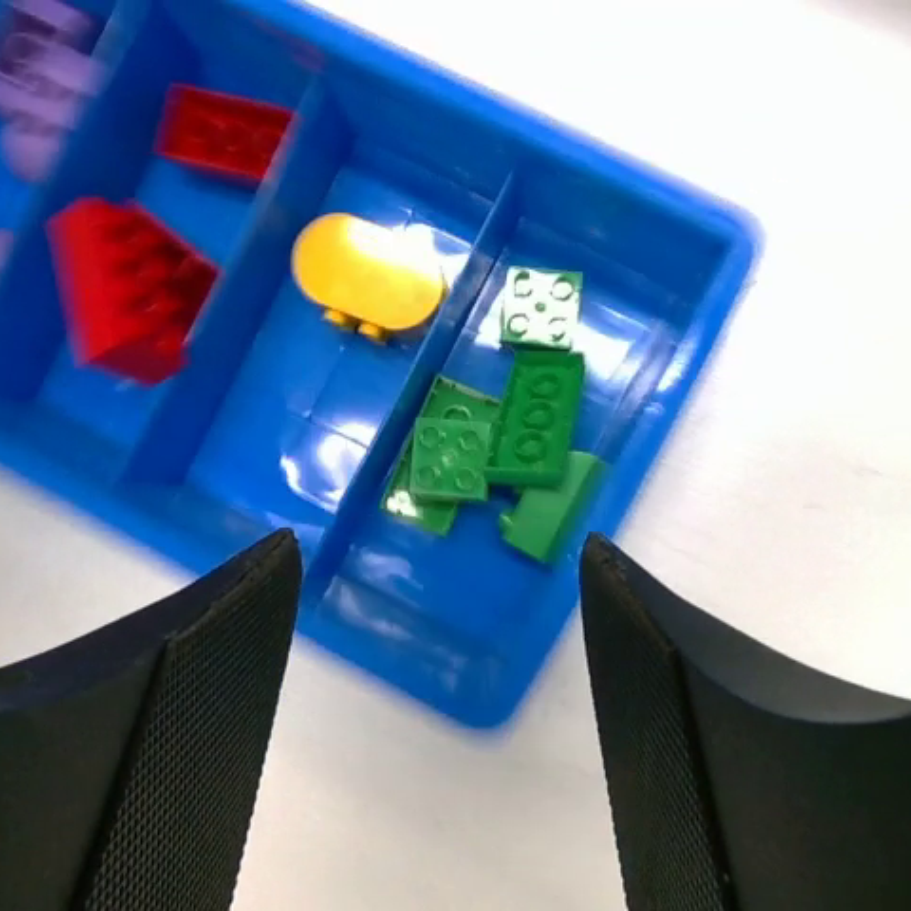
Ignoring left-right and up-down, how far ahead of the fingers along the gripper's axis is the yellow oval lego at <374, 276>? Around 0.172 m.
Along the approach axis only, how far from the fingertips to the blue tray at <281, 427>? Around 0.147 m.
side-to-side offset of the green block at <547, 513> from fingertips Right by 0.037 m.
Tell me how far the end effector's fingertips are from the red lego at <133, 283>. Around 0.186 m.
Does reaching the yellow oval lego at <374, 276> mean moving the hand left or right? Left.
How far ahead, along the approach direction, is the green block at <547, 513> from the gripper fingers? Around 0.094 m.
left/right distance from the fingertips to the blue tray Left by 0.081 m.
